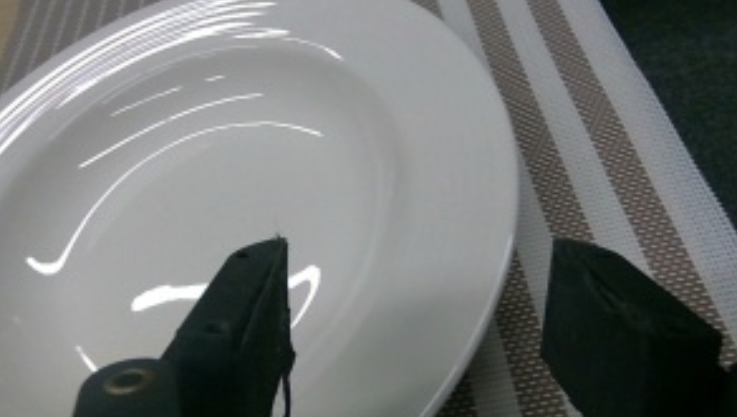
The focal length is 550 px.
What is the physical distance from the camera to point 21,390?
6.50 inches

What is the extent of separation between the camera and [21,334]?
180 millimetres

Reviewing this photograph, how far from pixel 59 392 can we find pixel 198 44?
136 mm

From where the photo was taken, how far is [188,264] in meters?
0.19

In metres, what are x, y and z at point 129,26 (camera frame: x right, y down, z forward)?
(-0.097, -0.074, 0.228)

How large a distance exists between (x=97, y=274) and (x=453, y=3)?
18.1 centimetres

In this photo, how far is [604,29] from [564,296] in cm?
16.0

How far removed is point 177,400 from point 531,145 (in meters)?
0.16

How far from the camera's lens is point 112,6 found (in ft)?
1.04

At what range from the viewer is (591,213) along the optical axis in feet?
0.56

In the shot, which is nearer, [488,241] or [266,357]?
[266,357]

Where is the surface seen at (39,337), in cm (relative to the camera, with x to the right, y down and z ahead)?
(-11.1, 4.3, 18.2)

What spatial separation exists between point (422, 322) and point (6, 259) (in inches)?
6.21

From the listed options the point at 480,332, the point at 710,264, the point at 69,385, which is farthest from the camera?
the point at 69,385

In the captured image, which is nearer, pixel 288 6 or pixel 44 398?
pixel 44 398

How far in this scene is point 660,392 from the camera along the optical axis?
68 millimetres

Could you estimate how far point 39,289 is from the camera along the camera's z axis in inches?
7.64

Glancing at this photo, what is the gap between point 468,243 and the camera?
0.452ft

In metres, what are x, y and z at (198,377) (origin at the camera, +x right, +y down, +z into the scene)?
(-0.021, 0.021, 0.066)

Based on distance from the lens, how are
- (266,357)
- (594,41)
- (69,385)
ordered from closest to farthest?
(266,357)
(69,385)
(594,41)

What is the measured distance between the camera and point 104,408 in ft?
0.20

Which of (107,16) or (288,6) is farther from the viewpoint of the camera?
(107,16)

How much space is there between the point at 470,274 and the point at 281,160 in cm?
10.5
